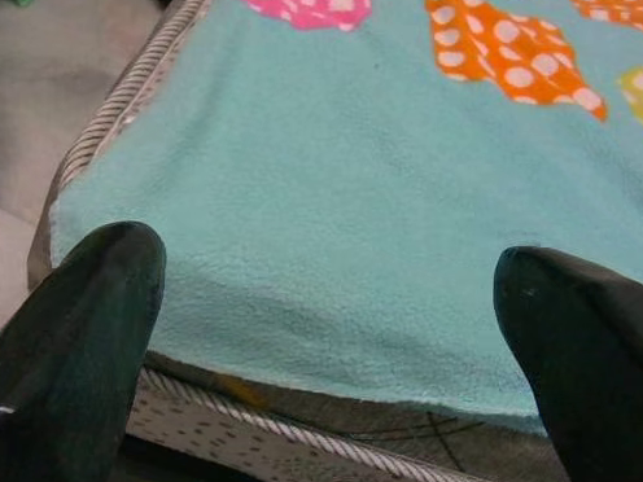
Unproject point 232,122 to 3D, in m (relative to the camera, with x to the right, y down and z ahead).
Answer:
(-0.046, -0.061, 0.268)

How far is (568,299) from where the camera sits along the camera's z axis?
3.12 inches

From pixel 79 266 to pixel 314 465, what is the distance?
241 millimetres

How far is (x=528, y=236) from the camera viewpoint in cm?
27.6

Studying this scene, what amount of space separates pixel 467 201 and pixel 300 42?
14.5 cm

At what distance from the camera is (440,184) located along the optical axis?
0.928 ft

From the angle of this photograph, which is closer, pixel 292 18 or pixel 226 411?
pixel 226 411

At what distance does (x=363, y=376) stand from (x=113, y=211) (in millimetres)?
126

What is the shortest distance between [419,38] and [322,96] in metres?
0.114

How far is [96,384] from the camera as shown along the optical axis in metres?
0.070

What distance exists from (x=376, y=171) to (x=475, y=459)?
0.482ft

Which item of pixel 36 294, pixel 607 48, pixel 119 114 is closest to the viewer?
pixel 36 294

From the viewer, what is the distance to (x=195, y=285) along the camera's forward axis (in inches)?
8.43

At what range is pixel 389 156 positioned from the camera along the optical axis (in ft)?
0.938

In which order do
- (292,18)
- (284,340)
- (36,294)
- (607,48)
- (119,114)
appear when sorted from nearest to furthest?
(36,294) < (284,340) < (119,114) < (292,18) < (607,48)

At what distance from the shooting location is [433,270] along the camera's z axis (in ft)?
0.808

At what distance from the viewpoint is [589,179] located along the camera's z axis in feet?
1.054

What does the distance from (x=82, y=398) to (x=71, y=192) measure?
0.176 m

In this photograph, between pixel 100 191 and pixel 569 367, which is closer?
pixel 569 367

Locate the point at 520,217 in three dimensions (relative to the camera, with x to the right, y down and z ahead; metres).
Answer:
(0.106, -0.013, 0.284)

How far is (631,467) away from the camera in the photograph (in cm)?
6.6

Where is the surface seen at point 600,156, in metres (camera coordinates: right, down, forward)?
(0.178, -0.054, 0.341)

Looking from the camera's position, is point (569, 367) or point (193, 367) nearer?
point (569, 367)
